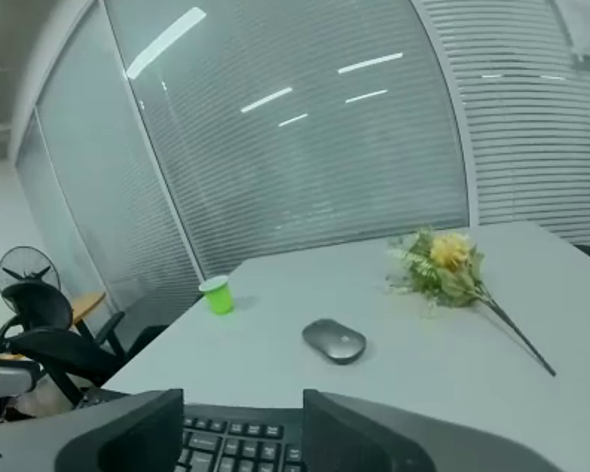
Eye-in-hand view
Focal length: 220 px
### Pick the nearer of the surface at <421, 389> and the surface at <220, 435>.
The surface at <220, 435>

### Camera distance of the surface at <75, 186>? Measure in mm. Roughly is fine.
1047 mm

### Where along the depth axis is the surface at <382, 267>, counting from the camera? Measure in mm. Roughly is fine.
503 mm

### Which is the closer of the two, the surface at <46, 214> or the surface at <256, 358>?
The surface at <256, 358>

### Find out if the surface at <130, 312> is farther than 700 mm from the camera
Yes

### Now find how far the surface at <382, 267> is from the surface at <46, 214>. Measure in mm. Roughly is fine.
2508 mm

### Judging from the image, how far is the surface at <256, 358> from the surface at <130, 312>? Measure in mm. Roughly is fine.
1559 mm

